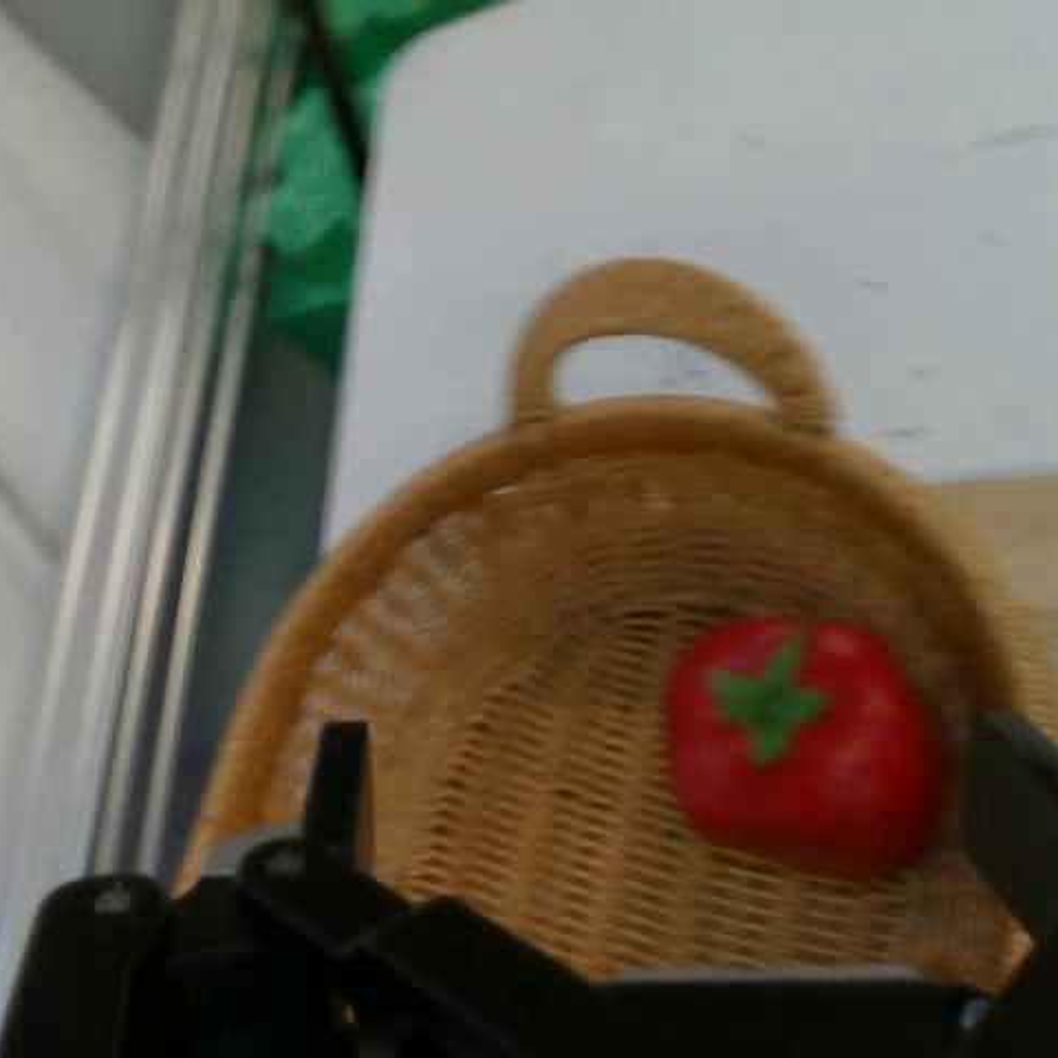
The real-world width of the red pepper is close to eight centimetres.
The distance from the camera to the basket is fifty-one centimetres.
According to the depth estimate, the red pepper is thirty-seven centimetres from the camera.
